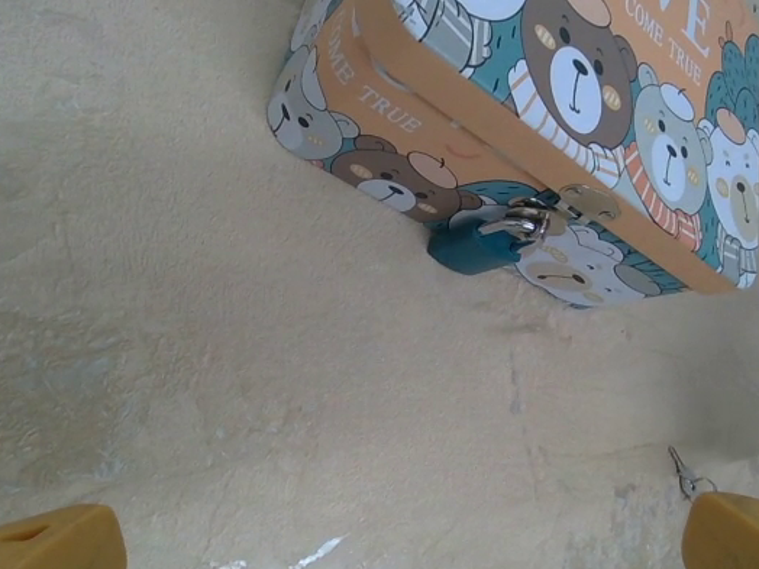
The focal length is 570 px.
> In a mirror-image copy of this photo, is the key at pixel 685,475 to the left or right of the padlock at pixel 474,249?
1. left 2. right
1. left
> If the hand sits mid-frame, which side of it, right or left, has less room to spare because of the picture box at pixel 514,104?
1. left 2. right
2. right
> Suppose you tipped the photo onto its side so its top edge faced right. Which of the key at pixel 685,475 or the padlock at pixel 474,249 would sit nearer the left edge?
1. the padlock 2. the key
2. the key
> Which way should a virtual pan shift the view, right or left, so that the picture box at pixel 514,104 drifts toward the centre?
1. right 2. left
1. right
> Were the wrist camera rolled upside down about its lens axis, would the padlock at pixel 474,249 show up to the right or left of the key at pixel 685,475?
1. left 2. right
2. right
